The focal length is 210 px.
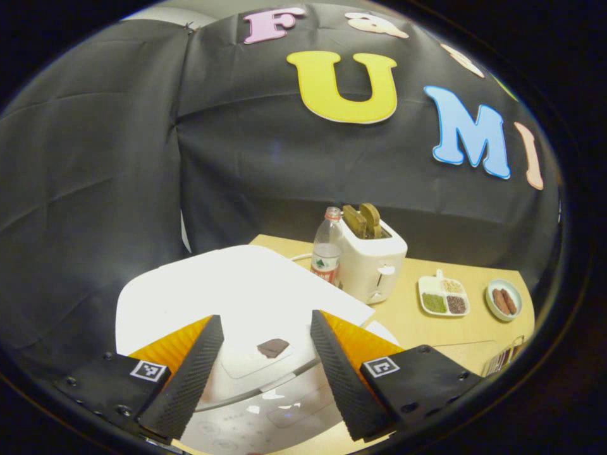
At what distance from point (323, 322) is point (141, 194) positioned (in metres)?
0.78

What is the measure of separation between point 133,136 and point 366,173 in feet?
2.72

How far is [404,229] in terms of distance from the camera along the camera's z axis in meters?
0.63

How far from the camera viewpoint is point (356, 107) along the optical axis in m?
0.49

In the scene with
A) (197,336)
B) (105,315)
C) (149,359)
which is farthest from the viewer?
(105,315)

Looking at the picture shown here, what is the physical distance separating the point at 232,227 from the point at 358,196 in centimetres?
52.2

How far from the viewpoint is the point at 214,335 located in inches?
4.48

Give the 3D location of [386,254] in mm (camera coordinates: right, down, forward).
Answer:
(174, 63, 395)

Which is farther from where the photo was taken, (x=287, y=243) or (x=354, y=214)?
(x=287, y=243)

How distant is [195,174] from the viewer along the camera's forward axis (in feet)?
2.37

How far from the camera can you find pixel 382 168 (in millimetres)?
565

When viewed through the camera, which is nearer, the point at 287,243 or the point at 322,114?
the point at 322,114

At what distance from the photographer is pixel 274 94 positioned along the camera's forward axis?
1.748 ft

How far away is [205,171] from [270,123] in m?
0.34

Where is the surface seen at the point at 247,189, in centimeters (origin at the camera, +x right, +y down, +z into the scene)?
(-20.1, -16.1, 70.6)

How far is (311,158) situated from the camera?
60.9 centimetres

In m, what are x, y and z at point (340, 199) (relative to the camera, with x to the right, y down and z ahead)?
(0.122, -0.103, 0.646)

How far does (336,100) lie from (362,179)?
0.960 feet

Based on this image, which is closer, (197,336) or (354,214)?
(197,336)

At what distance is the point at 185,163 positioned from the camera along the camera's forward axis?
2.319 feet

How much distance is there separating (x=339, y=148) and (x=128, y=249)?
83.9 centimetres

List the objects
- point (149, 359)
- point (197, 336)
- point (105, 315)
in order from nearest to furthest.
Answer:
1. point (149, 359)
2. point (197, 336)
3. point (105, 315)

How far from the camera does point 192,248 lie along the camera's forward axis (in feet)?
2.99
